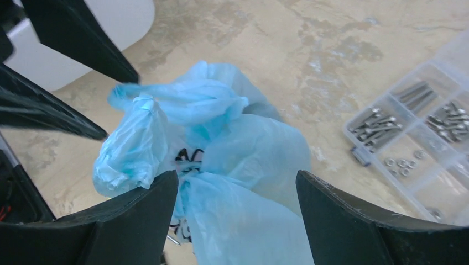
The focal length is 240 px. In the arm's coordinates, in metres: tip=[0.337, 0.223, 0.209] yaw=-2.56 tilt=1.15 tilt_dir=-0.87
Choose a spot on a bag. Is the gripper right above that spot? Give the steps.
Bag: at (236, 206)
Spot straight below the gripper: (256, 188)
Offset right in the picture ≈ -0.014 m
Offset up in the picture ≈ -0.016 m
Picture right, in the arm's axes = (cos(yaw), sin(yaw)) = (cos(-2.56), sin(-2.56)) = (-0.836, -0.549)
Picture up, in the arm's axes = (-sin(yaw), cos(yaw)) = (0.549, -0.836)
Move = offset right · picture right + offset up · picture up = -0.014 · (-0.836, -0.549) + (-0.016) · (0.549, -0.836) = (0.003, 0.021) m
Target = tip + move = (0.337, 0.223) + (0.003, 0.021) = (0.340, 0.244) m
Distance to move = √(0.003² + 0.021²) = 0.021 m
Lined up (within 0.02 m)? 0.021 ≥ 0.02, so no
